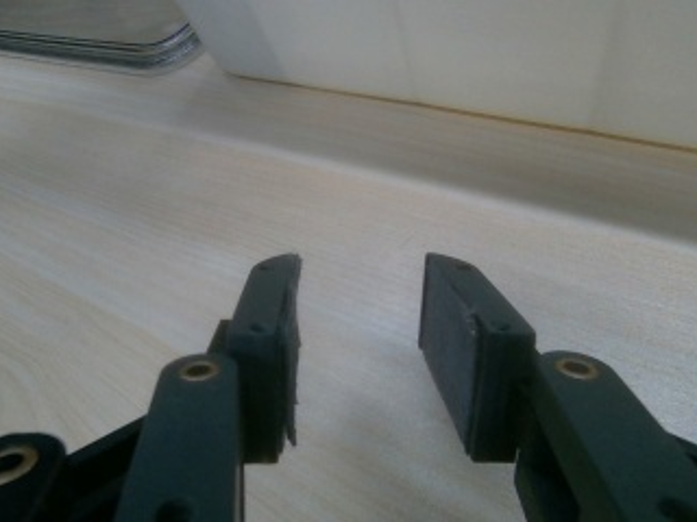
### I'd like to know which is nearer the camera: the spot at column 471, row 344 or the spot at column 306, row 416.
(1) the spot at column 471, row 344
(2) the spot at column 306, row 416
1

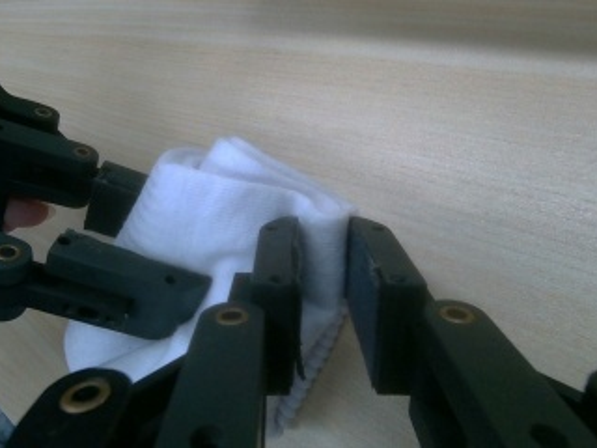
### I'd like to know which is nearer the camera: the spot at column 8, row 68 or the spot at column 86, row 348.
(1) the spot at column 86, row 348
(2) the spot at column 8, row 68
1

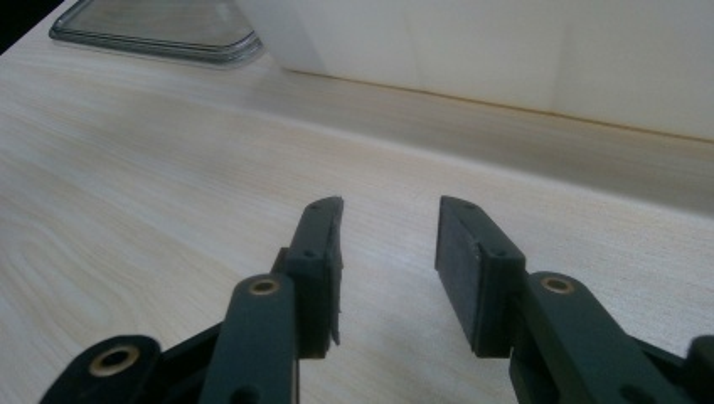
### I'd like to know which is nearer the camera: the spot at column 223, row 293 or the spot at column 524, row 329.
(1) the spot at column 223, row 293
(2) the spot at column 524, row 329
2

